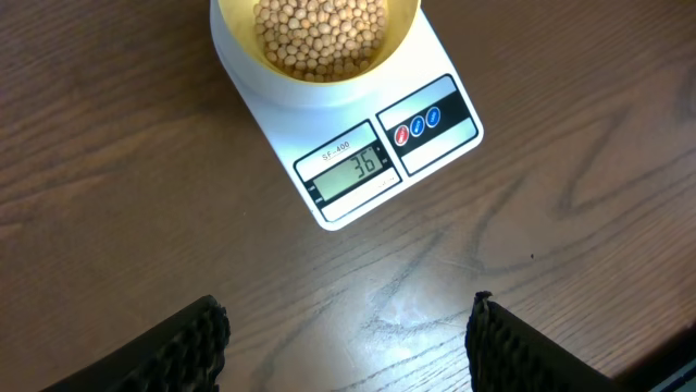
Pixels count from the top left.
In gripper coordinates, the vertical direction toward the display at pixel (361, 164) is down.
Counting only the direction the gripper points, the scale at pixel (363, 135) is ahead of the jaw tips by 0.190 m.
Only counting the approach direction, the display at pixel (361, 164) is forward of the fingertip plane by 0.184 m.
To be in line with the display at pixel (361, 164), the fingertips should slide 0.009 m right.
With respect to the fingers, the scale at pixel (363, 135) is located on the right.
